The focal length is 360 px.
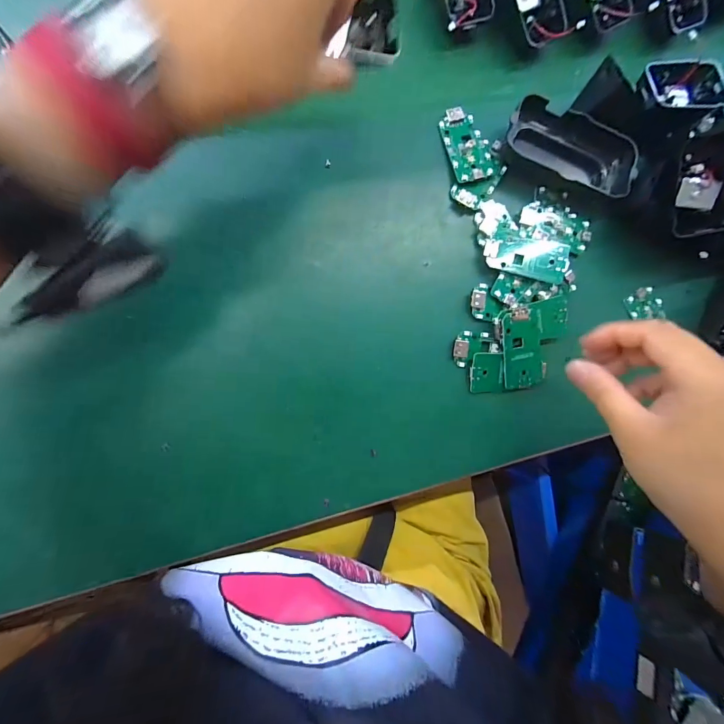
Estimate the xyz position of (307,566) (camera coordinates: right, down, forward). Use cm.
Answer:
(-3.2, 12.1, 21.3)

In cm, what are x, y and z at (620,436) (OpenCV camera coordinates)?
(15.1, 4.4, 21.0)

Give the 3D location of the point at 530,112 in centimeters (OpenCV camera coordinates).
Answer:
(13.5, -20.0, 28.9)

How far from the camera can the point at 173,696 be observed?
0.458 feet

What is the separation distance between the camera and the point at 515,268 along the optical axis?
28.7cm

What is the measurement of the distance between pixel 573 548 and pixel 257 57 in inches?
26.08

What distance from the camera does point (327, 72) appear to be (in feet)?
0.667

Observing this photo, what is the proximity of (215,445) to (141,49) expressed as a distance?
10.09 inches

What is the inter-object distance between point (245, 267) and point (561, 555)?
596 mm

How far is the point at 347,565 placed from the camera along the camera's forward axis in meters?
0.238

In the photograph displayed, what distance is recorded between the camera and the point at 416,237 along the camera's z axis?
0.291 m

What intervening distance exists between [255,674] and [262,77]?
0.277 meters

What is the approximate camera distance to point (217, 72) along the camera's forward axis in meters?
0.155

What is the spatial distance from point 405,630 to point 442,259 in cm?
25.4

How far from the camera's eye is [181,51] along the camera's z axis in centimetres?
14.2

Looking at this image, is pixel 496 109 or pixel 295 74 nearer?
pixel 295 74

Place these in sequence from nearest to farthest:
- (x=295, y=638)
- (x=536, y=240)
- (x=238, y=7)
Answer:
(x=238, y=7)
(x=295, y=638)
(x=536, y=240)

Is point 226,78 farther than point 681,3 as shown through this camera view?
No

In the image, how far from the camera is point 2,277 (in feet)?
0.582

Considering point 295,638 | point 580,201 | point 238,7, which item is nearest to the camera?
point 238,7

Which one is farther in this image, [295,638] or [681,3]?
[681,3]

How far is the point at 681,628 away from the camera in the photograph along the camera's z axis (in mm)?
209

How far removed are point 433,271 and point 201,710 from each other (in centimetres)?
28.2
